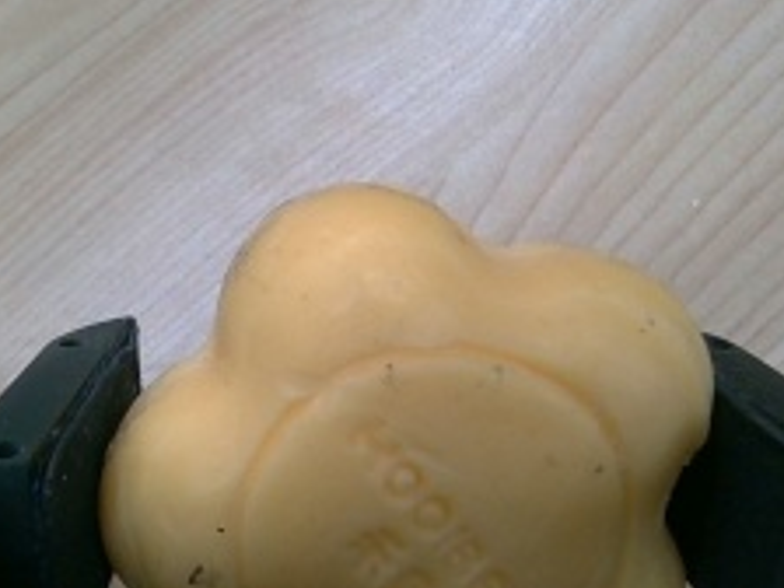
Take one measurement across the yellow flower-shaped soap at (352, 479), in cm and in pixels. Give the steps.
Actual size ≈ 5.5 cm
Opposite edges: (135, 412), (680, 581)
Size in the image = sqrt((680 - 135)^2 + (581 - 412)^2) = 571 px
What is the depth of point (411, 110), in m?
0.169
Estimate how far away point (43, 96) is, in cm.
17.5
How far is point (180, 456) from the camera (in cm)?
6.9
